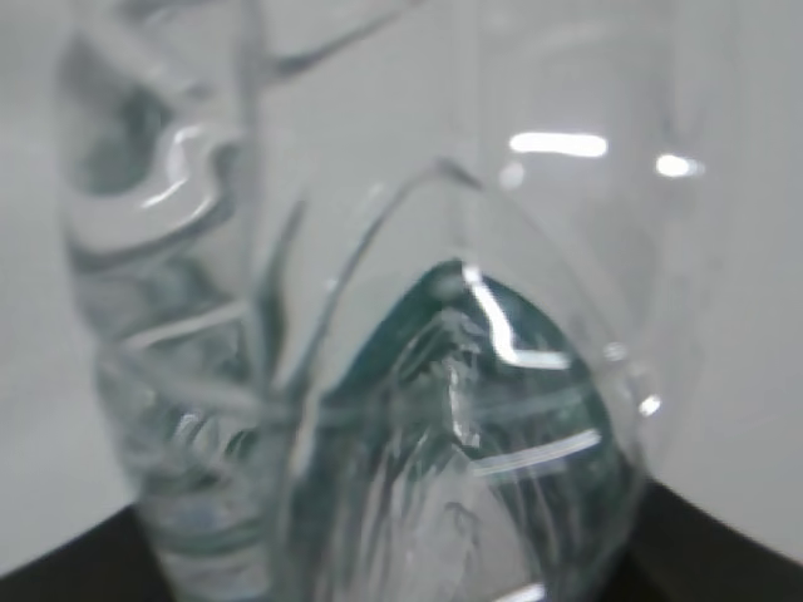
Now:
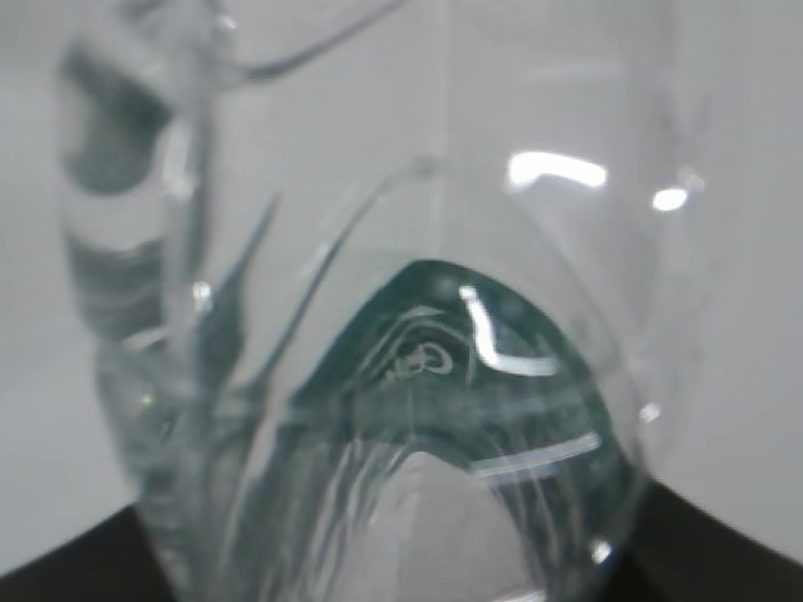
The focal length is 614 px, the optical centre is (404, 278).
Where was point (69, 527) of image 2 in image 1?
hidden
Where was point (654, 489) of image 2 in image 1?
on the gripper
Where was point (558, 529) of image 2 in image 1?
on the gripper
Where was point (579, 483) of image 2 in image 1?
on the gripper
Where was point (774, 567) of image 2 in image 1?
on the gripper
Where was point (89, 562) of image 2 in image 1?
on the gripper
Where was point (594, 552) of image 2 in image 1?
on the gripper
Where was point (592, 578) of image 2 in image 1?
on the gripper
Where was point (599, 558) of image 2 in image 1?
on the gripper
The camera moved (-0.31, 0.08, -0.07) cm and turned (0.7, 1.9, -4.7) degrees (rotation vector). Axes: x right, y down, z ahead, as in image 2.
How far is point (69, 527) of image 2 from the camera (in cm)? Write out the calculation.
Same point in image 1: hidden, so can't triangulate
Depth by eye ≈ 24.6 cm
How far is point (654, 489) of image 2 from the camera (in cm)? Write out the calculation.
Same point in image 1: it moves with the camera, so can't triangulate
Depth by eye ≈ 8.0 cm
